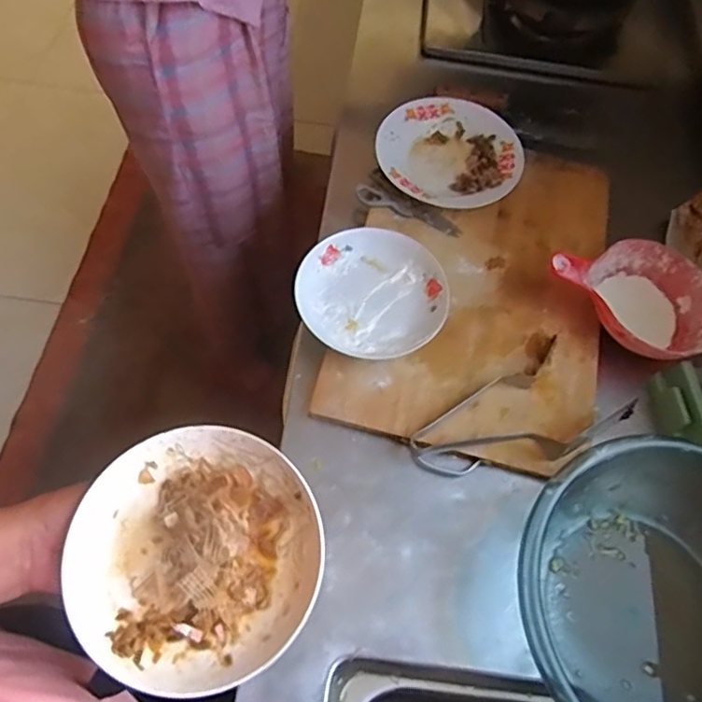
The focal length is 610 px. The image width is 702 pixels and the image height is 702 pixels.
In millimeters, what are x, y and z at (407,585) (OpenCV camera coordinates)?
(61, 252, 656)

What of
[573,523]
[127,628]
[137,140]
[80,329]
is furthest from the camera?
[80,329]

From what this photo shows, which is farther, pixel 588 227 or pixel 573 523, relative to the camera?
pixel 588 227

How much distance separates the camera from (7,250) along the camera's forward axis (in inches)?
86.88

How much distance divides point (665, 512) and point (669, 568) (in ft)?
0.205

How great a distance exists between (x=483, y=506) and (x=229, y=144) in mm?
670

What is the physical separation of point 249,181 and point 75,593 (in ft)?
2.616

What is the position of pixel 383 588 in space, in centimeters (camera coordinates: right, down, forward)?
(3.4, 25.3, 65.1)

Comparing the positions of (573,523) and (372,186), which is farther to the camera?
(372,186)

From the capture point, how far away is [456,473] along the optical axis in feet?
2.317

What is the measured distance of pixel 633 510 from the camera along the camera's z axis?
0.713 metres

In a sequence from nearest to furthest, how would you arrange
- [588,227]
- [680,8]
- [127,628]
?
1. [127,628]
2. [588,227]
3. [680,8]

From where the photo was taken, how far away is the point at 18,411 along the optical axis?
1.542 meters

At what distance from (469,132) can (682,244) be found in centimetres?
34.6

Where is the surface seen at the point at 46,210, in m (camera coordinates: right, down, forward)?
(-1.142, -0.527, 2.288)

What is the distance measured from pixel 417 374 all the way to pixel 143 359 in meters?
1.201

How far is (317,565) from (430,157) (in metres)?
0.655

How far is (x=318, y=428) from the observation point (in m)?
0.724

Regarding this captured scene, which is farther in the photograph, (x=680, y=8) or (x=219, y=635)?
(x=680, y=8)

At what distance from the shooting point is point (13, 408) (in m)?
1.543

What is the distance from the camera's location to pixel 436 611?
25.52 inches

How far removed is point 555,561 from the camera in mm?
675

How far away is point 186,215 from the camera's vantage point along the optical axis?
42.29 inches
